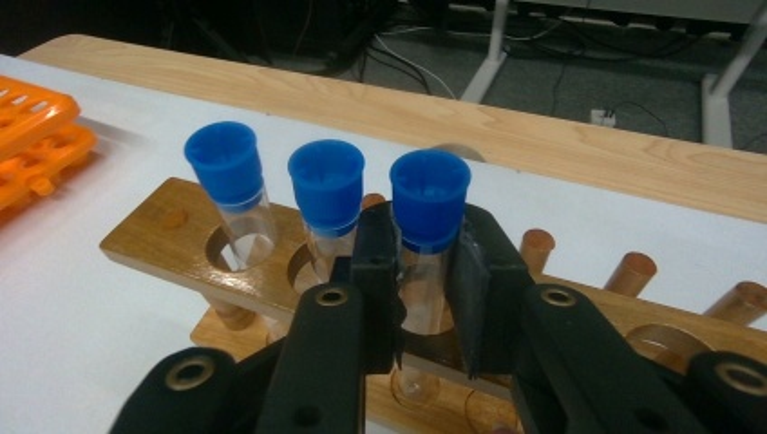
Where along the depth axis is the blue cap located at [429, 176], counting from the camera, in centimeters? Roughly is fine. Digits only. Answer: 8
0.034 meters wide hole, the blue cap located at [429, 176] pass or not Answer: Yes.
